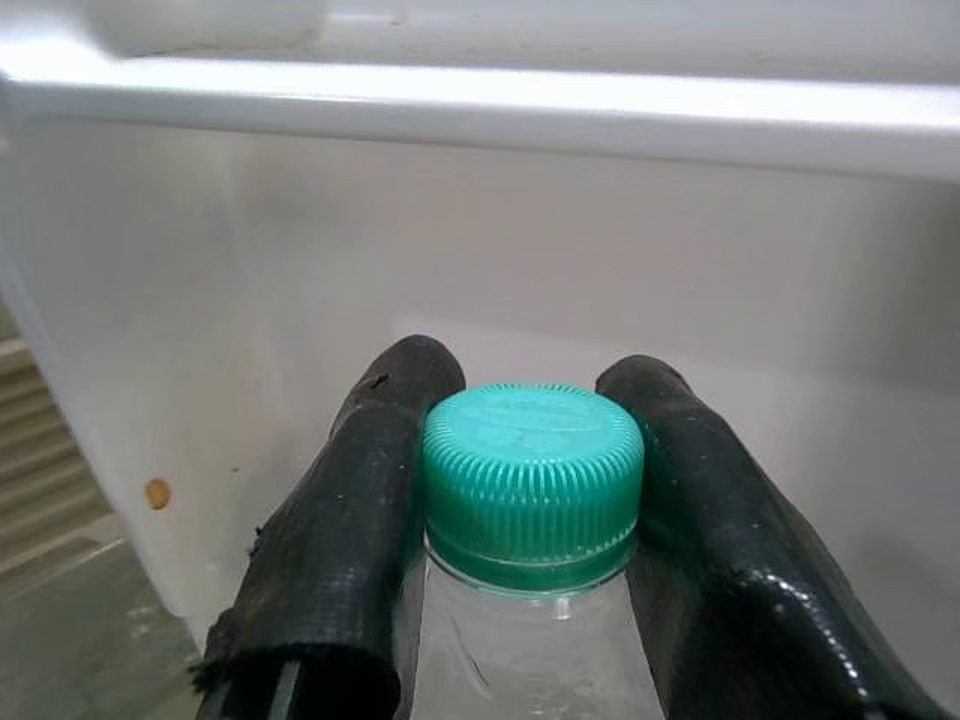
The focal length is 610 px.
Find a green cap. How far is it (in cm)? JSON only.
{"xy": [534, 465], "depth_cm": 6.7}
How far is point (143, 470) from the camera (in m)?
0.253
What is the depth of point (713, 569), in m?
0.058
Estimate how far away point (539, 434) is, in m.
0.073
